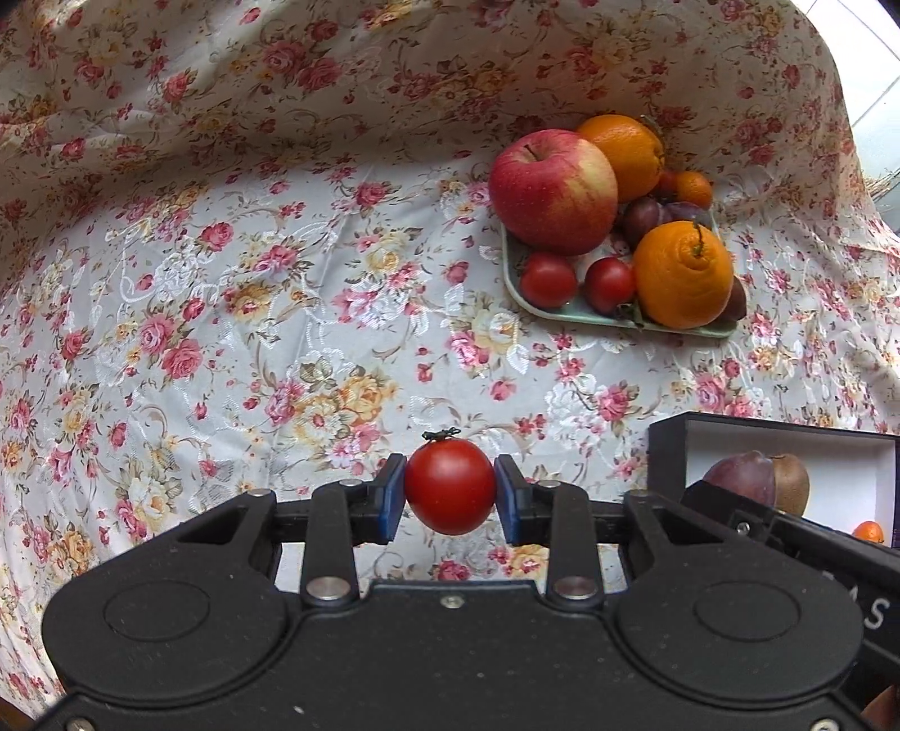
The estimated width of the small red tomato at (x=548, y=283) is 3 cm.
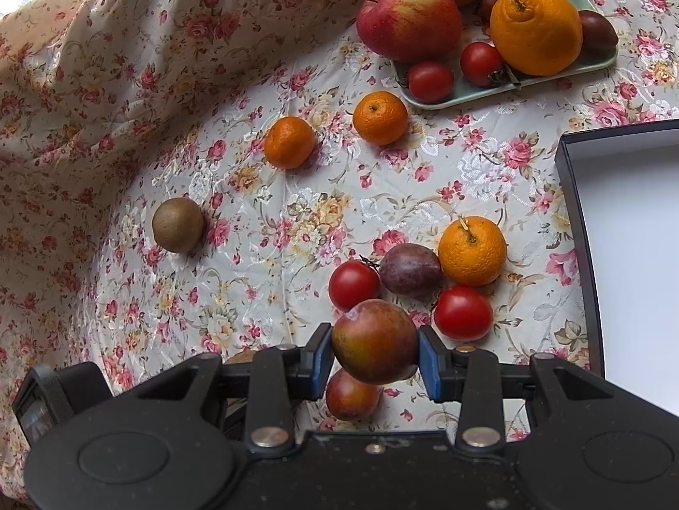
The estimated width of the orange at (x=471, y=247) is 4 cm.
